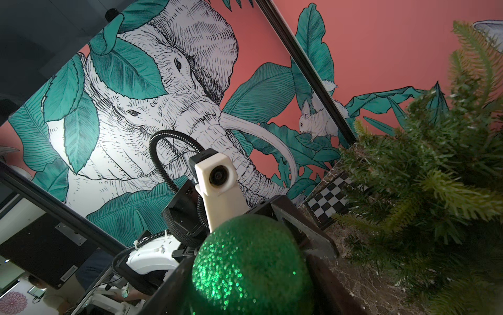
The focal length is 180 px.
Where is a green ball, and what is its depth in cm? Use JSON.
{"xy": [250, 273], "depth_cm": 6.7}
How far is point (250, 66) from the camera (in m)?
0.694
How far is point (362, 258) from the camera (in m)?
0.238
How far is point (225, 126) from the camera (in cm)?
70.1
